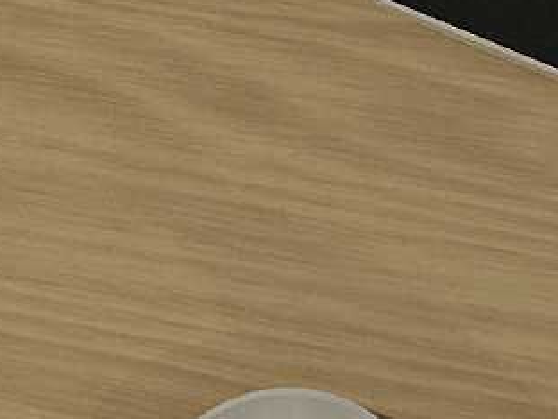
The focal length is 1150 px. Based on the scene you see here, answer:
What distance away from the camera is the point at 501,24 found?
555 millimetres

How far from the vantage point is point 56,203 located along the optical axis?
1.816 ft

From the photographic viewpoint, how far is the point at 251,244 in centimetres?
52.6

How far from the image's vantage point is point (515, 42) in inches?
21.58

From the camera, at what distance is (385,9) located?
57.8cm
